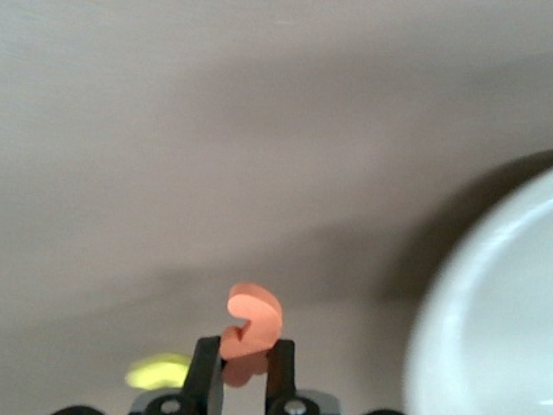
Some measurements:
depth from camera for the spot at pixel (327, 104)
Roughly 20.1 cm.

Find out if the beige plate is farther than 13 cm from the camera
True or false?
true

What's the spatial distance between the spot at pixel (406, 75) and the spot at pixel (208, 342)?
Best guess: 12.6 cm.

